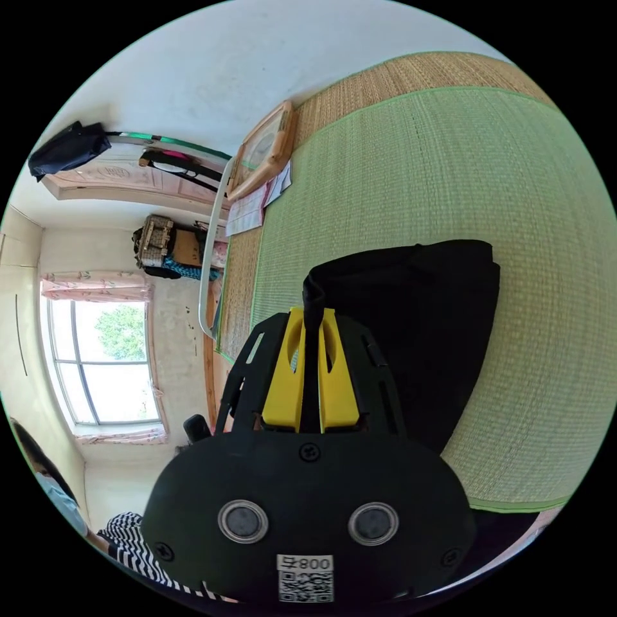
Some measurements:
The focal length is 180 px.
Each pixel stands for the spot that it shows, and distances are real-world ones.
What is the distance between the spot at pixel 178,425 and the spot at pixel 212,291, measured point to point? Answer: 120.6 inches
the spot at pixel 308,203 further than 40 inches from cam
Answer yes or no. Answer: no
Does the spot at pixel 178,425 lie farther from the camera than the spot at pixel 383,232? Answer yes or no. Answer: yes
The spot at pixel 261,213 closer than 20 inches to the lens? Answer yes or no. Answer: no
Tell me the distance between the camera and the spot at pixel 460,241. Answer: 7.8 inches
quick q: the spot at pixel 212,291 under 200 inches from the cam? Answer yes or no. Answer: yes
